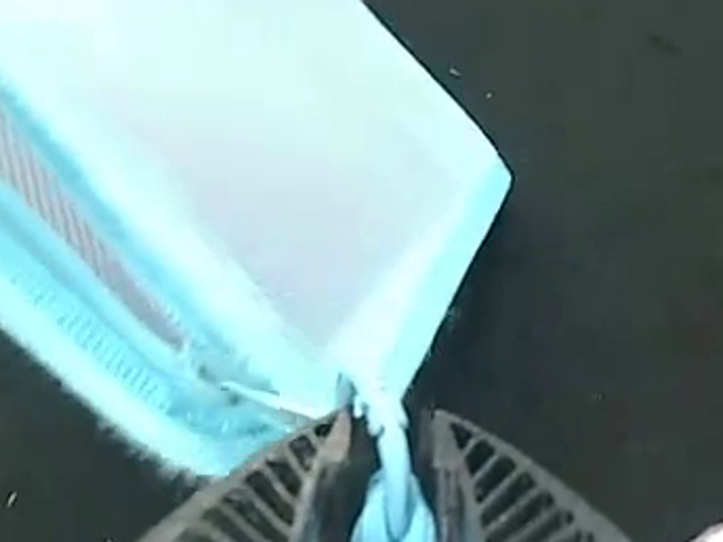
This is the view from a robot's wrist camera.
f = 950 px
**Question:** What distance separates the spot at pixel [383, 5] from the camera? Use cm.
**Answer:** 35.3 centimetres.

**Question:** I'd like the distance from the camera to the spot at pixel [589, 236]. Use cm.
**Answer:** Its depth is about 32.5 centimetres.

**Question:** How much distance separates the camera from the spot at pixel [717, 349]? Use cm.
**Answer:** 31.4 centimetres, roughly.

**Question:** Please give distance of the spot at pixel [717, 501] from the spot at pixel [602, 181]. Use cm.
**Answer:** Looks like 11.6 centimetres.

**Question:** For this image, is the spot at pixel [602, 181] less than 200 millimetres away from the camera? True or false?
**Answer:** false

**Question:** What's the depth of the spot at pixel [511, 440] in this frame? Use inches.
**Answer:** Approximately 11.5 inches.

